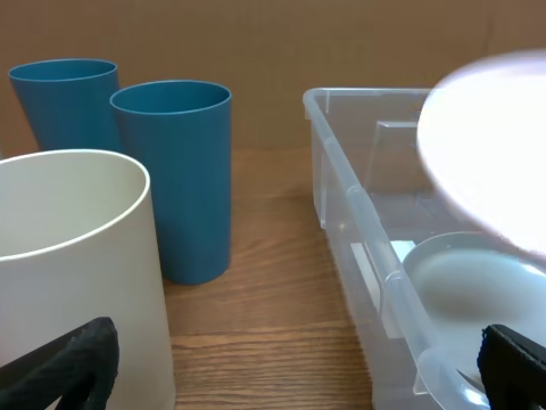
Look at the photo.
Find the depth of point (314,73). [millimetres] Reply in plain English.
Answer:
As far as I can tell, point (314,73) is 557 mm from the camera.
Say whether point (369,75) is located less than 330 mm from the camera that shot this.
Answer:
no
Between point (455,249) and point (66,305), which is at greater depth? Reply in plain English.
Answer:
When point (455,249) and point (66,305) are compared by camera distance, the farther is point (455,249).
How far does point (418,272) lie from the point of view of this shot (millimetres)? Reply in plain English.
Answer:
In camera coordinates, point (418,272) has a depth of 341 mm.
What's the depth to point (513,285) (millimetres)? Reply in plain English.
Answer:
The camera depth at point (513,285) is 317 mm.
Between point (513,285) and point (369,75), what's the distance (millimetres)? Reply in plain English.
Answer:
distance from point (513,285) to point (369,75) is roughly 374 mm
Camera distance of point (238,175) (millimetres)? Reply in plain English.
Answer:
From the lens, point (238,175) is about 530 mm away.
